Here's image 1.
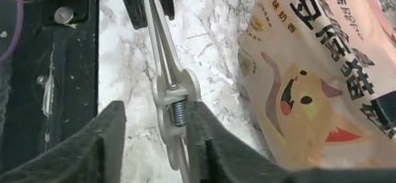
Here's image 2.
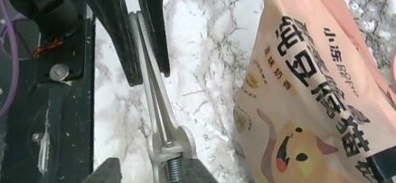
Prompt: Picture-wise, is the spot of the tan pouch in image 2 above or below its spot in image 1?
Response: below

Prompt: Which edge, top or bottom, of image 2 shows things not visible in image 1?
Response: top

